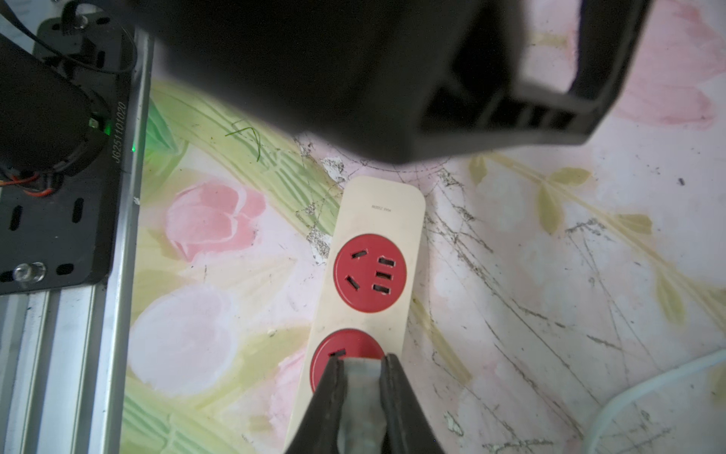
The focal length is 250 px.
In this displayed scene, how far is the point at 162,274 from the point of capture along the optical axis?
164 millimetres

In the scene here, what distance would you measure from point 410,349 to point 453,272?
0.050 meters

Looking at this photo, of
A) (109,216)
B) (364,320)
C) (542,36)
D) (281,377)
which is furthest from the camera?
(542,36)

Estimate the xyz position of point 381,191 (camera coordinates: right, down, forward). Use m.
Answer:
(0.012, -0.016, 0.139)

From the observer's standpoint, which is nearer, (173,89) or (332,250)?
(332,250)

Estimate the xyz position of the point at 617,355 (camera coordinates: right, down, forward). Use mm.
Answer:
(145, 70, 143)

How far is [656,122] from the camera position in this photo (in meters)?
0.172

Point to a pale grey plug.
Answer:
(362,393)

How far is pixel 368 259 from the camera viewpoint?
13.0 centimetres

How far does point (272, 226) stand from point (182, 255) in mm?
61

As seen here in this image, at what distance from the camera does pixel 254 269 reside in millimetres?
162

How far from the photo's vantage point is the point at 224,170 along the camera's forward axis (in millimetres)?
179

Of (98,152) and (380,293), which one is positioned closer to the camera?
(380,293)

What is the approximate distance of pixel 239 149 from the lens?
0.182 metres

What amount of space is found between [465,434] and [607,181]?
6.69 inches

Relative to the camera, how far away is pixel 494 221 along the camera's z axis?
162 mm

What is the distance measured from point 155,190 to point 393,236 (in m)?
0.168

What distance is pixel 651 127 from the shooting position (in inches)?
6.76
